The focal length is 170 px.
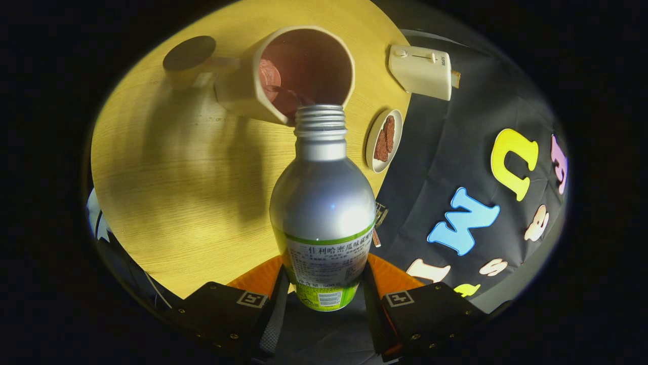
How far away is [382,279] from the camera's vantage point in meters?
0.095

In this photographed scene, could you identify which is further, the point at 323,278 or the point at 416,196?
the point at 416,196

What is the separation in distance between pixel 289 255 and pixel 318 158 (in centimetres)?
6.8

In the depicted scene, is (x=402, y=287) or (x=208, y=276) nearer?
(x=402, y=287)

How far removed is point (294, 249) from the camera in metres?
0.087

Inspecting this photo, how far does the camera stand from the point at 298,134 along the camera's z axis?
0.266ft

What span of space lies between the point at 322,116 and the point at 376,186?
55.4cm

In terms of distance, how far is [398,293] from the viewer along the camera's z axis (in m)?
0.070

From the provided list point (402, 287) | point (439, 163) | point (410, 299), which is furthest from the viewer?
point (439, 163)

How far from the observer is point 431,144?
593 mm

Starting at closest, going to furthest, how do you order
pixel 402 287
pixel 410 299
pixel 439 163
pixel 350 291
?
pixel 410 299 < pixel 402 287 < pixel 350 291 < pixel 439 163

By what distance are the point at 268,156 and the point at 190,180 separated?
0.119 metres

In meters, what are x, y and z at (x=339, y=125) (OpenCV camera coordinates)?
(0.007, -0.038, 0.081)

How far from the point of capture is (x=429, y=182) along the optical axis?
63.1 centimetres

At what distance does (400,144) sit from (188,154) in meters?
0.741

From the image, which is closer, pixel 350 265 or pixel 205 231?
pixel 350 265

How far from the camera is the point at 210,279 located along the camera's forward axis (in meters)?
0.223

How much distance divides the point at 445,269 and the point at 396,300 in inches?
35.49

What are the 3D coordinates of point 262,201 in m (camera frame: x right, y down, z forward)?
(-0.106, 0.022, 0.255)

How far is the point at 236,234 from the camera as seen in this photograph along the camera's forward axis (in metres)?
0.242

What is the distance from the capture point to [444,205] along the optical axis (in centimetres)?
60.4

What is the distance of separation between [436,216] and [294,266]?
75.0cm

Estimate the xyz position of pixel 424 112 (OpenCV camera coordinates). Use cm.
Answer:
(43.2, -39.2, 57.0)
